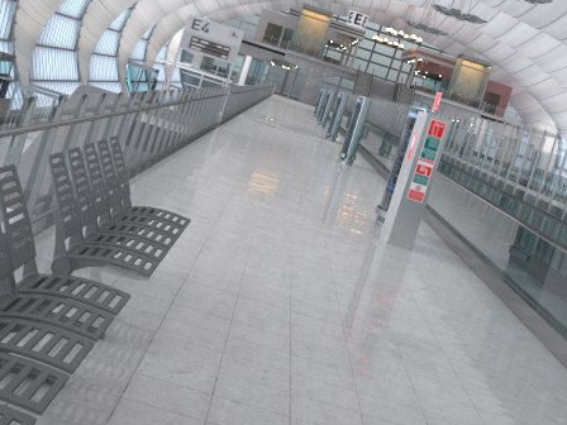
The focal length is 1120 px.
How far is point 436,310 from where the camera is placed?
422 inches

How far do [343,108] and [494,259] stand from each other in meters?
28.7

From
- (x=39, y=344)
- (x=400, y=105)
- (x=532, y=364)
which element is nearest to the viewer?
(x=39, y=344)

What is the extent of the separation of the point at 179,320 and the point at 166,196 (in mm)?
5730

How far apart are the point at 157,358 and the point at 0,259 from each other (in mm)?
1606

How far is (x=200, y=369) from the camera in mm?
6341

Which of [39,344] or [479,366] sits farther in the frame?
[479,366]

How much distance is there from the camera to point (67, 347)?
436 centimetres

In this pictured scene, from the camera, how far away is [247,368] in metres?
6.65

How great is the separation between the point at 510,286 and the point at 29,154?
645 centimetres

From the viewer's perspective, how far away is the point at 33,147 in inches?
320

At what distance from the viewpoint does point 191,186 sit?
48.0 feet

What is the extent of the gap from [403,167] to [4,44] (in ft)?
165

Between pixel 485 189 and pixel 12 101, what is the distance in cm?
1649

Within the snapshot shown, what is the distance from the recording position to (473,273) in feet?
47.5

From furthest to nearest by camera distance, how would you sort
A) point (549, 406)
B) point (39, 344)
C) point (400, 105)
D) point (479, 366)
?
point (400, 105)
point (479, 366)
point (549, 406)
point (39, 344)

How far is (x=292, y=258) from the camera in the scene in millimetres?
11224

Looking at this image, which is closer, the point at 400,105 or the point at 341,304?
the point at 341,304

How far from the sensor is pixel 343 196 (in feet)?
65.6

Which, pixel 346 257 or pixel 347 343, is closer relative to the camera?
pixel 347 343

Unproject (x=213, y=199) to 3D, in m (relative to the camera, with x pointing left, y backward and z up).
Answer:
(0.86, -14.00, 0.17)

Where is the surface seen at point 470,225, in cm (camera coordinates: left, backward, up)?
(-274, -1638, -20)

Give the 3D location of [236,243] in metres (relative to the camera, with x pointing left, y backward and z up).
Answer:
(0.45, -11.10, -0.29)
